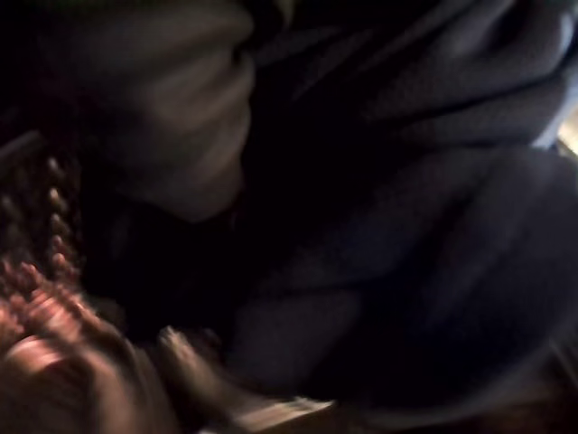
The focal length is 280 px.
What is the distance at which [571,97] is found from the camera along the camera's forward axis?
5.9 cm

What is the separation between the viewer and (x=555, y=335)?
5.8cm

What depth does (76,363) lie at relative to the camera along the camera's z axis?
0.11m

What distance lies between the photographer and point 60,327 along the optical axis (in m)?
0.12

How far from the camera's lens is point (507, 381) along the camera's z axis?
63 mm

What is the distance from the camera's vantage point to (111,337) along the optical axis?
0.12 m

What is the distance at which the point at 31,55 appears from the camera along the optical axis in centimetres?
6.2

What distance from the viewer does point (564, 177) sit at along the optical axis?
60 mm
